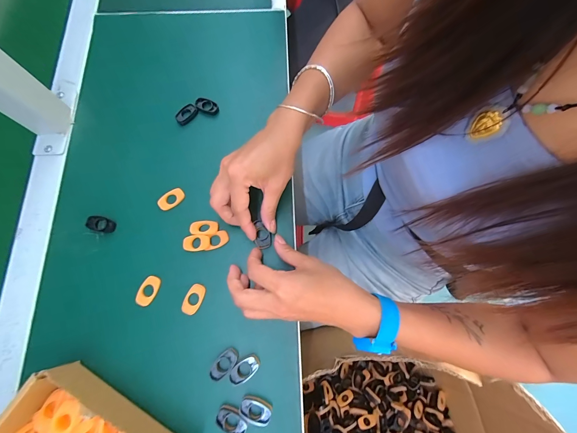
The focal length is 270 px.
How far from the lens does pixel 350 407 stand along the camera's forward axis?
0.508 metres

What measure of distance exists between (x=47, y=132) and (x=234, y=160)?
10.86 inches

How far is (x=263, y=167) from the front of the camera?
27.3 centimetres

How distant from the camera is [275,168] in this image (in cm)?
28.2

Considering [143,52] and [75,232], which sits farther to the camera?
[143,52]

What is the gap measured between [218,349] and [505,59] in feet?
1.148

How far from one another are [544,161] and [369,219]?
239 millimetres

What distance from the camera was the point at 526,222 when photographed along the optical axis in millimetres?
179

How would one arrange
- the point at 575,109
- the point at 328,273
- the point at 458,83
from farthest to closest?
the point at 328,273 > the point at 458,83 > the point at 575,109

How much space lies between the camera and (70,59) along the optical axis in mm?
400

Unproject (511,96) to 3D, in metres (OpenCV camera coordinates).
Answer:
(0.146, -0.078, 0.177)

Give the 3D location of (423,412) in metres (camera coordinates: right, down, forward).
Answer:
(0.260, 0.378, 0.520)

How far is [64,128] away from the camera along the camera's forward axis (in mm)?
359

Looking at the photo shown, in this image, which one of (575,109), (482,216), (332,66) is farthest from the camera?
(332,66)

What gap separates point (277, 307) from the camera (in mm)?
261

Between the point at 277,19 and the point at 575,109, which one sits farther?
the point at 277,19

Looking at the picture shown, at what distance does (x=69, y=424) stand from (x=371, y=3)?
0.531m

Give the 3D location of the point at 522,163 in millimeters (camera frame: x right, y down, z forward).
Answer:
(158, -36, 183)

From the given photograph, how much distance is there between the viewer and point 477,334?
0.869ft

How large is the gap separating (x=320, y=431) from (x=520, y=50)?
60.0 centimetres

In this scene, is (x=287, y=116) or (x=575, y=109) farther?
(x=287, y=116)

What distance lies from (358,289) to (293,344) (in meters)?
0.102

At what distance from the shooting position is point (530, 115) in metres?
0.171
